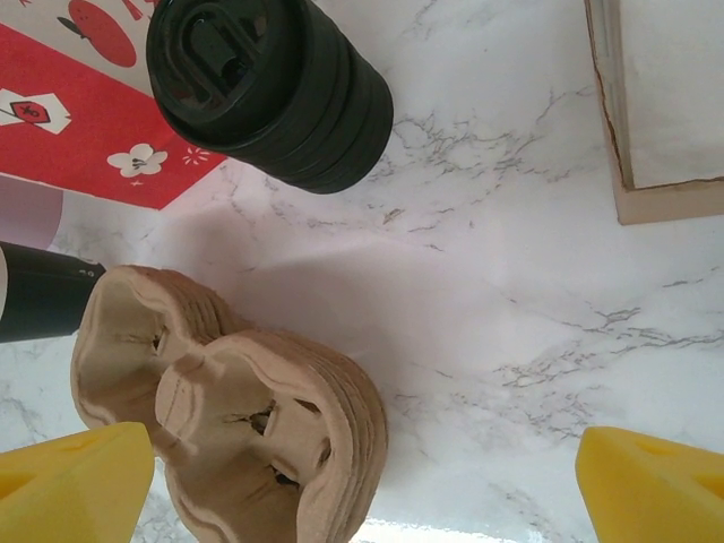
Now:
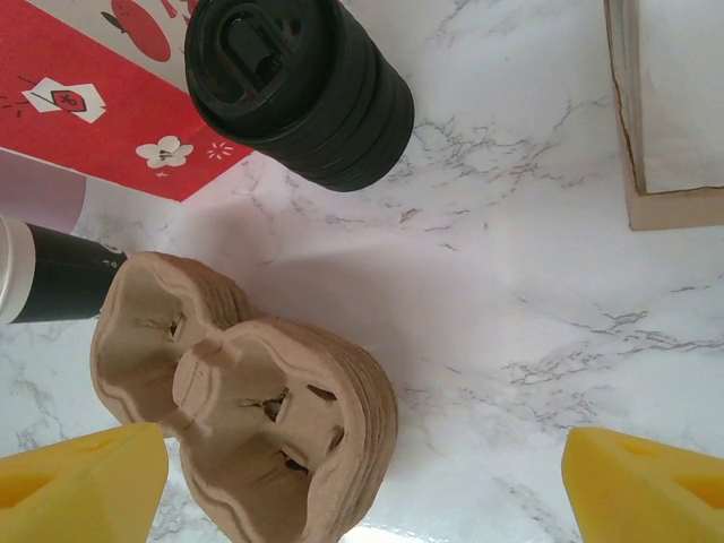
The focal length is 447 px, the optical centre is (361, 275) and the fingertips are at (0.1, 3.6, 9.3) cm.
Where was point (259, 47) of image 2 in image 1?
[223, 49]
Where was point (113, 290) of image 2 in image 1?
[91, 306]
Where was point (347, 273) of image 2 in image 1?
[332, 277]
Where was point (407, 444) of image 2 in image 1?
[400, 452]
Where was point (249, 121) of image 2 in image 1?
[218, 127]
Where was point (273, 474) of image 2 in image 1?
[262, 491]
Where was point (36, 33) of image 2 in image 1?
out of view
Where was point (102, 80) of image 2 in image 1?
[64, 90]
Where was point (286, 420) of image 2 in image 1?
[275, 433]
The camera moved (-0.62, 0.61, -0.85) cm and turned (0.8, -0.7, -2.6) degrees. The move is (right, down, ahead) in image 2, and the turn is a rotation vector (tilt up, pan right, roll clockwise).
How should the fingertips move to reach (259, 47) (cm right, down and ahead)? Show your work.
In image 1: (223, 49)
Lens distortion: small
Corrected for the turn = (223, 49) rotated by (-0.8, 0.7, 2.6) degrees = (240, 52)
Disparity in x = 240 − 259 = -19 px
Pixels from centre = 240 − 361 = -121 px
Depth = (focal length × move right − pixels from centre × move ahead) ÷ disparity = (447 × (-0.62) − (-121) × (-0.85)) ÷ (-19) = (-277.14 − 102.85) ÷ (-19) = -379.99 ÷ (-19) = 20.0 cm
Right of the camera = (x − centre x) × depth ÷ focal length = (259 − 361) × 20.0 ÷ 447 = -4.6 cm
Down from the camera = (y − centre y) × depth ÷ focal length = (47 − 275) × 20.0 ÷ 447 = -10.2 cm
Offset = (right, down, depth) − fingertips = (-4.6, -10.2, 20.0) − (0.1, 3.6, 9.3) = (-4.7, -13.8, 10.7) cm
Between the fingers? no
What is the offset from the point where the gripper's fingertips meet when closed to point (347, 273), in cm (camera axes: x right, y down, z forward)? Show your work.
In image 1: (332, 277)
Lens distortion: small
Corrected for the turn = (332, 277) rotated by (-0.8, 0.7, 2.6) degrees = (337, 282)
Disparity in x = 337 − 347 = -10 px
Pixels from centre = 337 − 361 = -24 px
Depth = (focal length × move right − pixels from centre × move ahead) ÷ disparity = (447 × (-0.62) − (-24) × (-0.85)) ÷ (-10) = (-277.14 − 20.4) ÷ (-10) = -297.54 ÷ (-10) = 29.8 cm
Right of the camera = (x − centre x) × depth ÷ focal length = (347 − 361) × 29.8 ÷ 447 = -0.9 cm
Down from the camera = (y − centre y) × depth ÷ focal length = (273 − 275) × 29.8 ÷ 447 = -0.1 cm
Offset = (right, down, depth) − fingertips = (-0.9, -0.1, 29.8) − (0.1, 3.6, 9.3) = (-1.0, -3.7, 20.5) cm
Between the fingers? no
